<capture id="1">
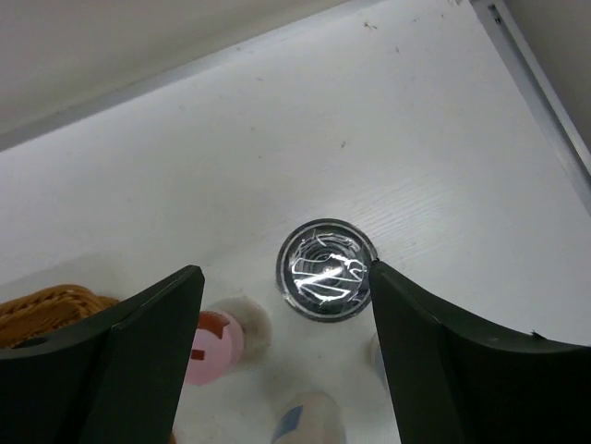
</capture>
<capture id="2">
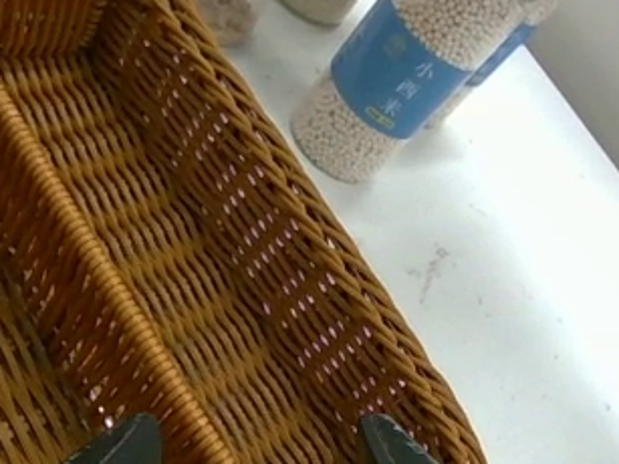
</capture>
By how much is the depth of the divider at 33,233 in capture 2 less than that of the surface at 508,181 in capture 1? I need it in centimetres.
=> 9.2 centimetres
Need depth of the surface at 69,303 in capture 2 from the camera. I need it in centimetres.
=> 25.3 centimetres
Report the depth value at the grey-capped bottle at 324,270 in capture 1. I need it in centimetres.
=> 21.7 centimetres
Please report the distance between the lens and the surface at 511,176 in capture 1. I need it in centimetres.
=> 35.3 centimetres
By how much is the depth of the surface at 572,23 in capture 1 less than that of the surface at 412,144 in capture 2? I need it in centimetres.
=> 15.7 centimetres
